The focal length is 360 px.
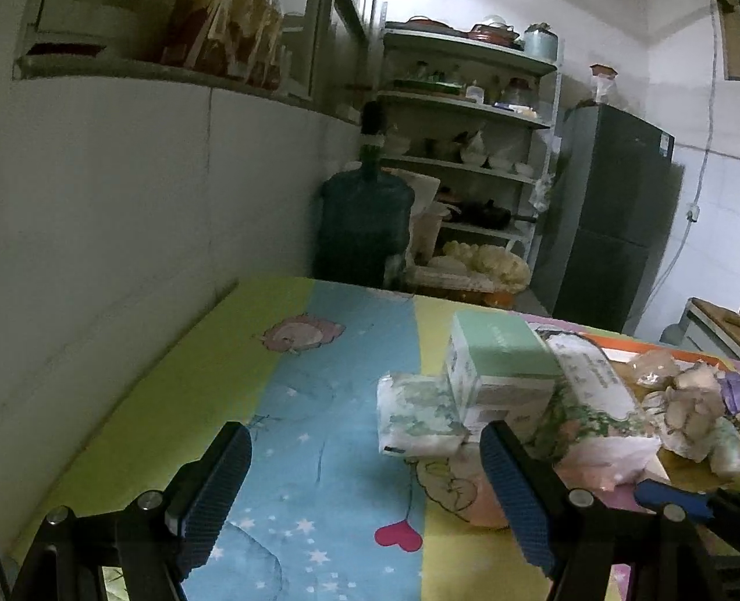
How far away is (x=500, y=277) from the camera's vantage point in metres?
1.24

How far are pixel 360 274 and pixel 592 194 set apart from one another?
141.5 centimetres

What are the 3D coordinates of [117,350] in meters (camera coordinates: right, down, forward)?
(-0.210, 0.037, 0.241)

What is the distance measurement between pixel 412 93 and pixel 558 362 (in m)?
1.81

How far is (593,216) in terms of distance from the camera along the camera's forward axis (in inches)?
63.70

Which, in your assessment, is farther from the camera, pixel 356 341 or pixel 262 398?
pixel 356 341

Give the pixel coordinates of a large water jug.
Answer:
[362,226]

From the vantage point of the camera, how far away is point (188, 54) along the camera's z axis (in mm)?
263

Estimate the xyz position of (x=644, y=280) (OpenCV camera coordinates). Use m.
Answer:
(1.734, -0.164, 1.763)

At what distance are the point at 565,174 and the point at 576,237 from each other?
0.43 metres

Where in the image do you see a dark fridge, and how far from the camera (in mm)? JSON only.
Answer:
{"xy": [611, 226], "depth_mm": 1624}

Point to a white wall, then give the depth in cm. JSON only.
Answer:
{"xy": [81, 249], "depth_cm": 19.1}

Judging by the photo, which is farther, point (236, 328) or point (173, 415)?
point (236, 328)

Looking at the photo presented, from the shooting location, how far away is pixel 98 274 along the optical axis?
0.701 feet

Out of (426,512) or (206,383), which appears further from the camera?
(206,383)

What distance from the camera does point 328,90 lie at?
122.4cm

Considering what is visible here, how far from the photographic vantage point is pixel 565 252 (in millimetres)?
1783

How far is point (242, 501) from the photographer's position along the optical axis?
180 millimetres

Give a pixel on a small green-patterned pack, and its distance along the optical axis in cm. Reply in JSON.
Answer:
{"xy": [414, 416], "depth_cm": 22.9}

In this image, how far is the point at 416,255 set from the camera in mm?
1459

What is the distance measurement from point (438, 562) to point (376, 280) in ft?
2.87
